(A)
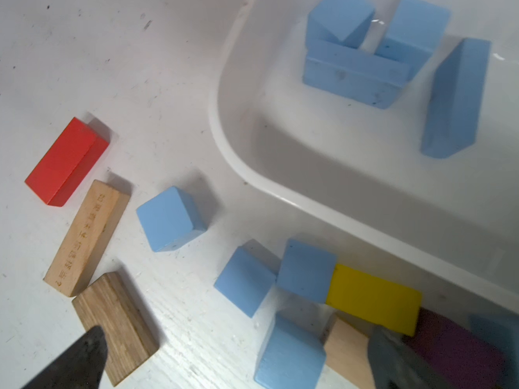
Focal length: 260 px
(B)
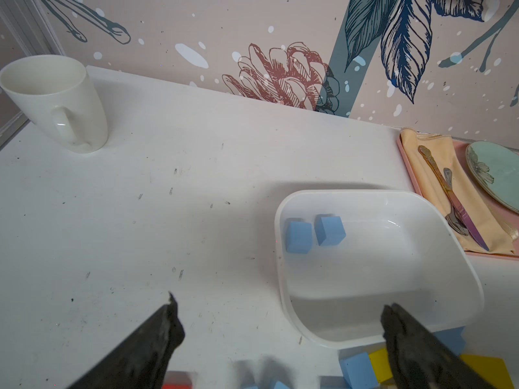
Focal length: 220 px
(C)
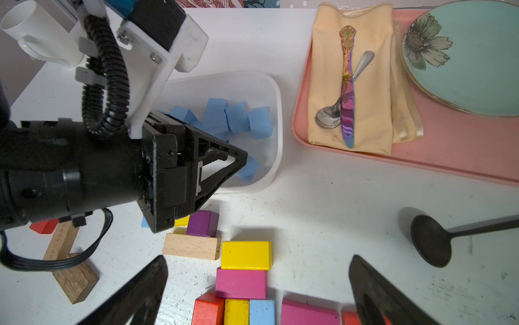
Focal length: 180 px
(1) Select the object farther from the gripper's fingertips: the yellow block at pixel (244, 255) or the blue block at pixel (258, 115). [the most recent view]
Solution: The blue block.
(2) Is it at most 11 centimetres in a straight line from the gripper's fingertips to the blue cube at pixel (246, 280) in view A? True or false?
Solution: True.
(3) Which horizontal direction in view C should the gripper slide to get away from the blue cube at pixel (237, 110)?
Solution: Right.
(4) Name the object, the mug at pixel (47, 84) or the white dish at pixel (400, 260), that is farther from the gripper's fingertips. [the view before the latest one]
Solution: The mug.
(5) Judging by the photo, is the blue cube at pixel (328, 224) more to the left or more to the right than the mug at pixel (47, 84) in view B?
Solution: Right.
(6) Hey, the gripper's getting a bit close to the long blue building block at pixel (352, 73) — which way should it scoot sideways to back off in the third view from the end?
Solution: Left.
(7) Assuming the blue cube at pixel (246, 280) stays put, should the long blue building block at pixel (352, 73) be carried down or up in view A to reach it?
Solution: Down.
